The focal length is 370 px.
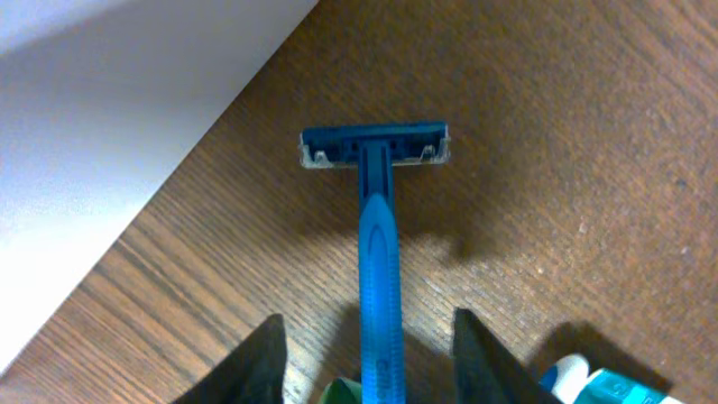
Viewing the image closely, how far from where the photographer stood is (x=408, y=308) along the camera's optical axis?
117mm

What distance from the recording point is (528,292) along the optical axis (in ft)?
0.38

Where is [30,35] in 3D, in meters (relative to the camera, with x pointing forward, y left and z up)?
(0.112, 0.101, 0.051)

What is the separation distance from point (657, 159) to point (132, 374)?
0.18m

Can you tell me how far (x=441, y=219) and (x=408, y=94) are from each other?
39 mm

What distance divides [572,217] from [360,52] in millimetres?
82

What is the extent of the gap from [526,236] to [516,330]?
31mm

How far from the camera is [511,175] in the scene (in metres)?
0.11

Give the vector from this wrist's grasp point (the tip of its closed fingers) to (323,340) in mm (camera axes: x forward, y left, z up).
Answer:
(25, 10, -11)

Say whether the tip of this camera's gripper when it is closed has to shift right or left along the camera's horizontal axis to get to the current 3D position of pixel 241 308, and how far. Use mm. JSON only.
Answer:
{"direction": "left", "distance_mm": 37}

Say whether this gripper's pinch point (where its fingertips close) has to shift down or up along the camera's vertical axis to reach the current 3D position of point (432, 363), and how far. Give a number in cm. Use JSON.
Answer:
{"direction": "down", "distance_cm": 1.8}

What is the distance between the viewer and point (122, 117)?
113mm

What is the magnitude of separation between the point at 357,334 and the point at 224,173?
0.220 feet

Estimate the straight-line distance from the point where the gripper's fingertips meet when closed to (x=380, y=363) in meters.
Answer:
0.01

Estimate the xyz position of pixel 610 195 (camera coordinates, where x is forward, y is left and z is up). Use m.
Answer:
(0.110, -0.078, 0.001)

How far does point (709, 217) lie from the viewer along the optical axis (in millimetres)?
109

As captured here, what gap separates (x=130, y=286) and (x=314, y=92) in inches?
3.48

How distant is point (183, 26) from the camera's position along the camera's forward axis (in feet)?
0.36

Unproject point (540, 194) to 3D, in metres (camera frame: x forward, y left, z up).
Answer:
(0.111, -0.056, 0.002)

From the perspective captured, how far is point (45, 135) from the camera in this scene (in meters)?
0.12

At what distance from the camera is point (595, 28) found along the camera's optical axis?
4.13 inches

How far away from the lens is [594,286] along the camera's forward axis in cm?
11.3
